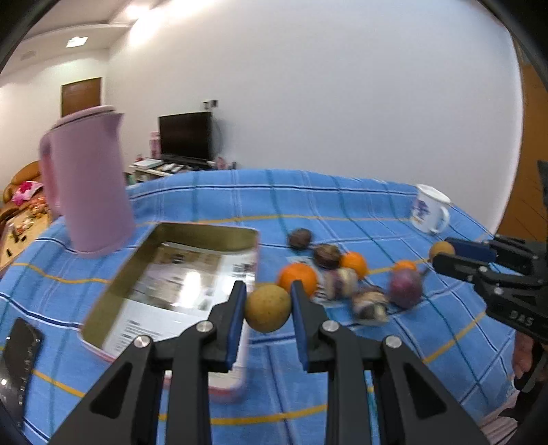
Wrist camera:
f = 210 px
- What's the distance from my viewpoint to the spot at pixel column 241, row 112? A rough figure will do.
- 1.49 m.
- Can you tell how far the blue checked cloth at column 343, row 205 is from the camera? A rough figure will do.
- 0.44 m.
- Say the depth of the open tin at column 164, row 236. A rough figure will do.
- 0.28 m.
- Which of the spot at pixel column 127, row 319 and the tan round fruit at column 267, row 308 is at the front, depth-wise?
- The tan round fruit at column 267, row 308.
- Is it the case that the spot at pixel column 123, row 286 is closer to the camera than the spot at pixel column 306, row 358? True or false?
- False.
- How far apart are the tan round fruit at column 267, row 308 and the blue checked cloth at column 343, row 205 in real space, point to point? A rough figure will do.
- 0.39 m.
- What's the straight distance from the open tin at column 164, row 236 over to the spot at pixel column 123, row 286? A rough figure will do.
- 0.11 m.
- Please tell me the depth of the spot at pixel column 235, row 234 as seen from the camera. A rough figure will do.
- 0.27 m.
